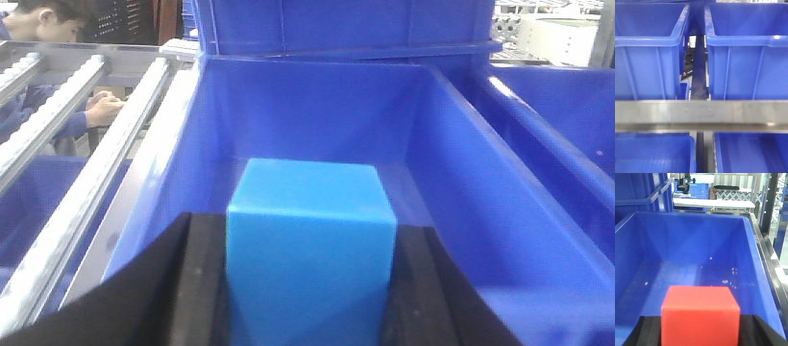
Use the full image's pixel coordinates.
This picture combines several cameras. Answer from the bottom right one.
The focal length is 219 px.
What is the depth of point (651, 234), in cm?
68.7
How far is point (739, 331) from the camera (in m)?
0.118
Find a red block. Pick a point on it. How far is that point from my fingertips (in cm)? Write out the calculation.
Where the fingertips would meet: at (698, 325), depth ~ 12.0 cm
Red block: at (700, 329), depth ~ 9.3 cm
Ahead = object depth - fingertip depth = 9.3 - 12.0 = -2.7 cm
Right of the fingertips ~ 0.1 cm
Down from the fingertips ~ -0.5 cm
Distance = sqrt(ahead**2 + right**2 + down**2) = sqrt((-2.7)**2 + 0.1**2 + (-0.5)**2) = 2.7 cm
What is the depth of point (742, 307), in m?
0.500
